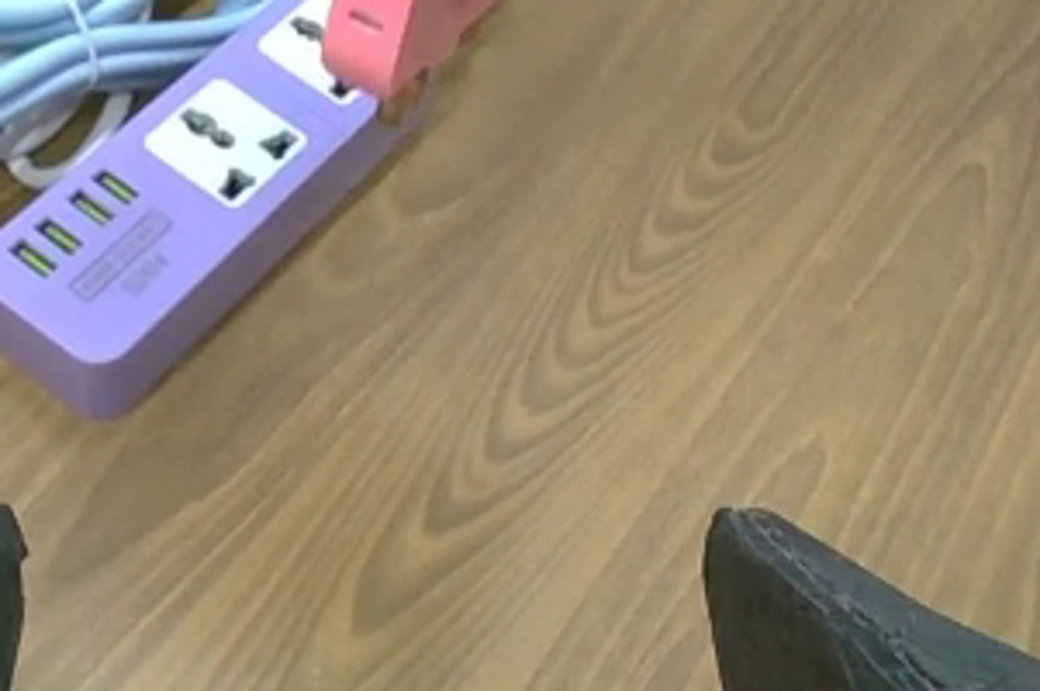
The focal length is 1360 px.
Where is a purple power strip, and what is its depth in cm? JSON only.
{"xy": [174, 219], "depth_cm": 36.0}
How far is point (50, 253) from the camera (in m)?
0.35
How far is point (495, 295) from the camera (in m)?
0.41
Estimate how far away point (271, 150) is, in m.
0.38
